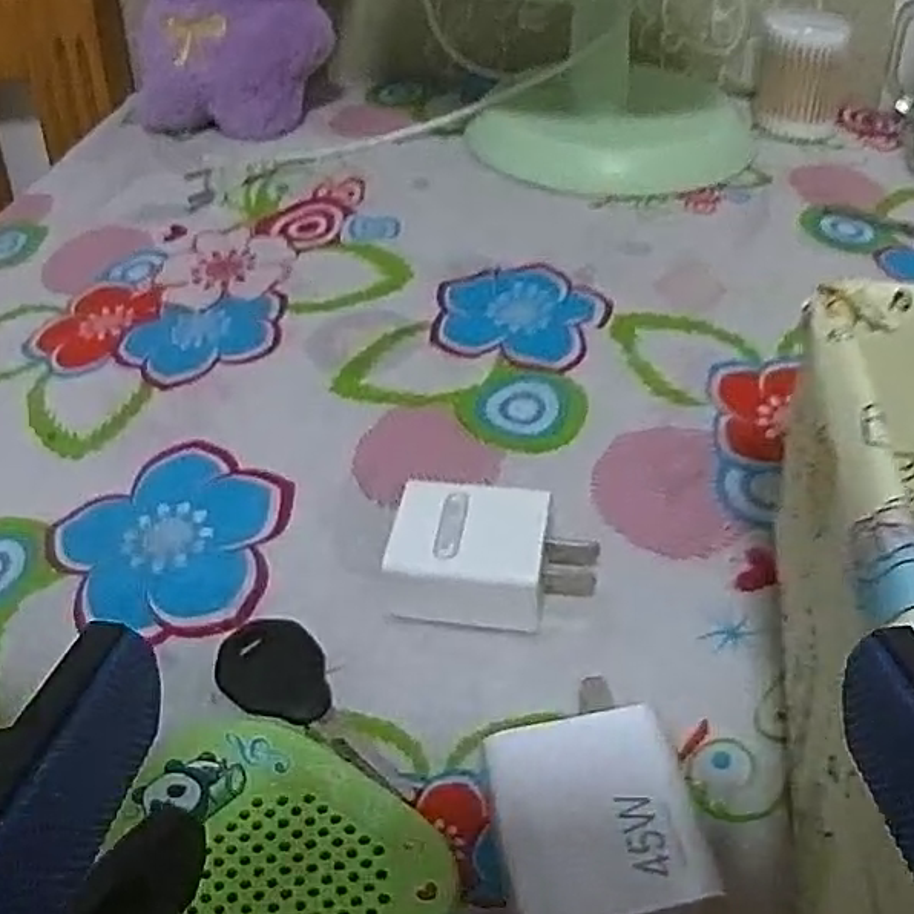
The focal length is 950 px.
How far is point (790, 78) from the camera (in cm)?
53.9
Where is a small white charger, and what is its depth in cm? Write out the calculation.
Location: (468, 557)
Endpoints: (484, 628), (496, 486)
Apparent size = sqrt((496 - 484)^2 + (628 - 486)^2) = 143 px
Physical size: about 4.3 cm
Distance from the camera = focal length * physical size / apparent size = 950 * 4.3 / 143 = 28.6 cm
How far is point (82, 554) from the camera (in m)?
0.29
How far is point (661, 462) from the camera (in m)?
0.33
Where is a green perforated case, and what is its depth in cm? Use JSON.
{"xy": [322, 902], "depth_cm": 19.6}
